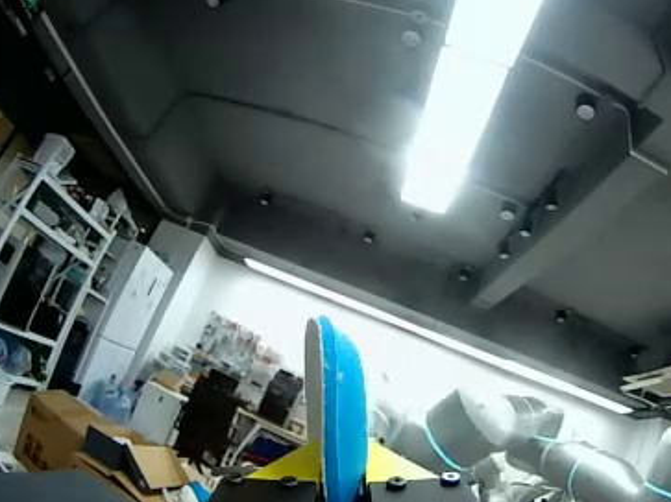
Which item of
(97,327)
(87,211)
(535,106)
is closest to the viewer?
(535,106)

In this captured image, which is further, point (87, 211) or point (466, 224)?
point (466, 224)

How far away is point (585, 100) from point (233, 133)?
3524 mm

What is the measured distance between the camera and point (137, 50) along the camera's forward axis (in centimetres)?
294.5

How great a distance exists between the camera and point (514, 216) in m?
3.38

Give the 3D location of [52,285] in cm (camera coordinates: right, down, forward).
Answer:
(-281.3, 24.3, 314.1)

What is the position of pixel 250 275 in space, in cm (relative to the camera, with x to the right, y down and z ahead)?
(-119.4, 33.6, 540.3)

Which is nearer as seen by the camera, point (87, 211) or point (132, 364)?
point (87, 211)

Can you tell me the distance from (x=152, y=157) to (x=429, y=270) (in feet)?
11.82

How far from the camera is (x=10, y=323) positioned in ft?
7.68

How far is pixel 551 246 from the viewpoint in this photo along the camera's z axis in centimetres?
293.9

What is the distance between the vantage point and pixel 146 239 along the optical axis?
16.835ft

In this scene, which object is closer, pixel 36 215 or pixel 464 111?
pixel 464 111

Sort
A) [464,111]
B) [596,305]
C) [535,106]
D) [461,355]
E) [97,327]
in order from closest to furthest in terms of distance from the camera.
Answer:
[464,111] → [535,106] → [97,327] → [596,305] → [461,355]

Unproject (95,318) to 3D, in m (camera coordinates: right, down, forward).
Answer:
(-2.578, 0.644, 3.573)

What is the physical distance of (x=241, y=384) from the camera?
4.72 meters

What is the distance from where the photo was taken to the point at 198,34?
298.0 centimetres

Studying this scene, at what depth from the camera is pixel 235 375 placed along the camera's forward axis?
483.5 cm

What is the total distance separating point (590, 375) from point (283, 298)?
429.3 cm

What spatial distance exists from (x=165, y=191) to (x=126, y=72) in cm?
191.8

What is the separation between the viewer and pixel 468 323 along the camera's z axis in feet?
14.87

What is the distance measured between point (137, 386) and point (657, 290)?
6.15 meters

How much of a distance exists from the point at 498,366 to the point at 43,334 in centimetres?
532.8
